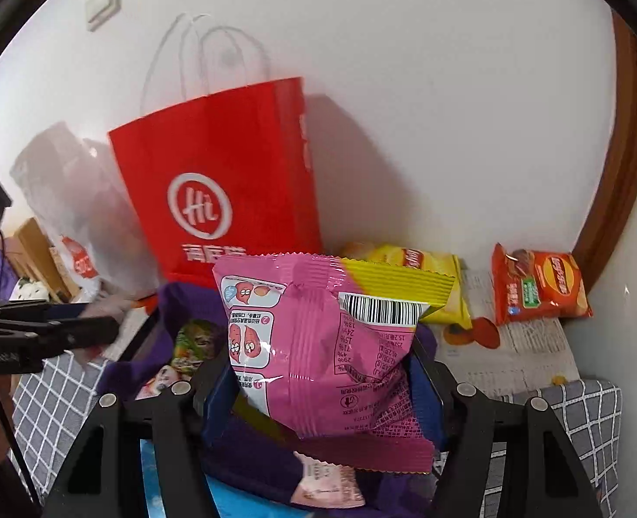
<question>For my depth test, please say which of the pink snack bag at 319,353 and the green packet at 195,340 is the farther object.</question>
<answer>The green packet.</answer>
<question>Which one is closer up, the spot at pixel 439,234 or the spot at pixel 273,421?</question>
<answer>The spot at pixel 273,421.</answer>
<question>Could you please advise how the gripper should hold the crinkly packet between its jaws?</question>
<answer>Gently, without crushing the contents.</answer>
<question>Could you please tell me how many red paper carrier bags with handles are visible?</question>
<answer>Just one.</answer>
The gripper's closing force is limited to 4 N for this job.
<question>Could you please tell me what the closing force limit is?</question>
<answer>4 N.</answer>
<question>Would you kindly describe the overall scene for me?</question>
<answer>A black gripper holds a pink snack packet in front of a pale wall. Behind it are a red paper carrier bag, a whitish plastic bag, and yellow and orange-red packets. Purple cloth and a checked grid-patterned fabric lie beneath and around the items.</answer>
